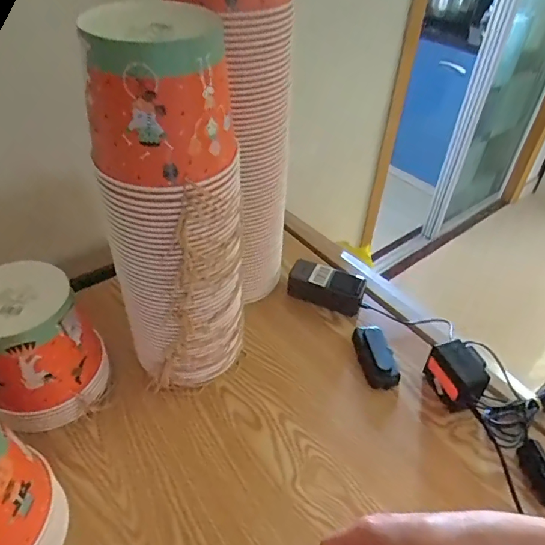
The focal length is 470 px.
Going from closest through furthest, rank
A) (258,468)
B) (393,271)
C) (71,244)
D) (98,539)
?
(98,539), (258,468), (71,244), (393,271)

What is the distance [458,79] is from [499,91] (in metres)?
0.228

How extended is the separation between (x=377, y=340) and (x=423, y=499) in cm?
23.2

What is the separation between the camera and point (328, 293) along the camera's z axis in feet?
2.607

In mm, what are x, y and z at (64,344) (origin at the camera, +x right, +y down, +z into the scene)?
(-257, 89, 578)

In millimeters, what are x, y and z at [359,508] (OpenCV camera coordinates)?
(107, 291, 573)

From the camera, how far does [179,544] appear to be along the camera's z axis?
530mm

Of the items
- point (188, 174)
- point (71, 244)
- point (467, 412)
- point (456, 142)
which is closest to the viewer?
point (188, 174)

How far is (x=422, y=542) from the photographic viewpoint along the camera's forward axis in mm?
367

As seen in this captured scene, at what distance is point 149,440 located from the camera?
0.617 meters

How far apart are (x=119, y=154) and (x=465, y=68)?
6.984ft

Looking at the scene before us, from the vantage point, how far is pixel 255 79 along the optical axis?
555 mm

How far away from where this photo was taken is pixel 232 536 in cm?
53.8

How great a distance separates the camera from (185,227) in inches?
19.40

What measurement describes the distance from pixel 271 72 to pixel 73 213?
449 mm

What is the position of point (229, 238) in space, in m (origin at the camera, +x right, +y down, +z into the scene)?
(-0.051, -0.041, 0.553)

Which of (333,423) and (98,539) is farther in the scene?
(333,423)

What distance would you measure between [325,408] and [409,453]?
0.410 ft

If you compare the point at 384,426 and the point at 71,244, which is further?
the point at 71,244

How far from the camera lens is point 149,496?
566mm

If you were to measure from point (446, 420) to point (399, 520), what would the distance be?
31.8 centimetres

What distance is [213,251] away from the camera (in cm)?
53.6

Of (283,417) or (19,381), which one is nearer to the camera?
(19,381)
